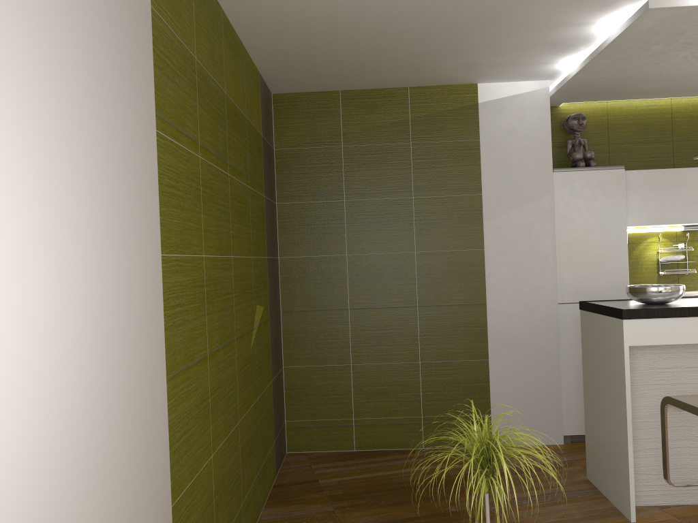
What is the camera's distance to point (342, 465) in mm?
4293

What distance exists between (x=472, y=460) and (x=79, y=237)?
143 centimetres

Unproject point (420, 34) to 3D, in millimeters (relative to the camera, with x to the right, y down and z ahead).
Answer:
(414, -1322, 3516)

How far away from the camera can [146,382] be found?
183cm

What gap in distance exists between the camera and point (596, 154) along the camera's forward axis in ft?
16.4

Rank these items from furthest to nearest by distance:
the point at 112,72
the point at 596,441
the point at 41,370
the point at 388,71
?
the point at 388,71
the point at 596,441
the point at 112,72
the point at 41,370

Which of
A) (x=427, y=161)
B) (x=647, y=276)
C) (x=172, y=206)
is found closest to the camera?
(x=172, y=206)

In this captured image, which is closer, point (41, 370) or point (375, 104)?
point (41, 370)

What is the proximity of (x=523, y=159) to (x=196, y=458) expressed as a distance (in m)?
3.32

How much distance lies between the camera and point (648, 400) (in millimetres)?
3411

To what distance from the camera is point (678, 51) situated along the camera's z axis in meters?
3.74

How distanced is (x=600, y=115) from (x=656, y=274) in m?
1.40

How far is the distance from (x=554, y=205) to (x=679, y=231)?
1267 mm

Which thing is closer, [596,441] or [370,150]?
[596,441]

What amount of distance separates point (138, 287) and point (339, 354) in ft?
9.64

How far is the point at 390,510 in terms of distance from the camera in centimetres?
349

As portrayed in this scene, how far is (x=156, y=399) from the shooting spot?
6.26 ft

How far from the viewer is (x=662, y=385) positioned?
11.2ft

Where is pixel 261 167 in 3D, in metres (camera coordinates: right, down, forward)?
(-0.58, -0.63, 4.01)

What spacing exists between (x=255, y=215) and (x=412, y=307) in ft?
4.94

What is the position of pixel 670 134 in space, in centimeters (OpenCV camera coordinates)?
(265, -105, 499)

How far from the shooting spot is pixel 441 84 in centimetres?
455
